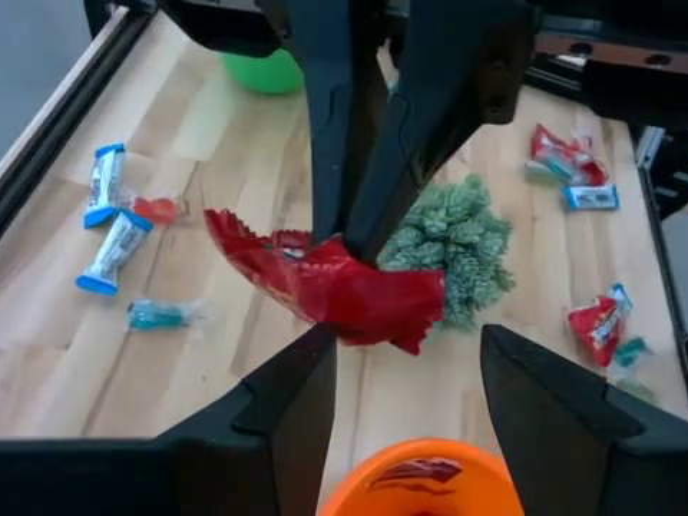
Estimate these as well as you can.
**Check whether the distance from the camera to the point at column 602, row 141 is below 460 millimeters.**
No.

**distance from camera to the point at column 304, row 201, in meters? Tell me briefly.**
The z-distance from the camera to the point at column 304, row 201 is 0.522 meters.

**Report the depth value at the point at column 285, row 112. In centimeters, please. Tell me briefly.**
The point at column 285, row 112 lies at roughly 58.3 centimeters from the camera.

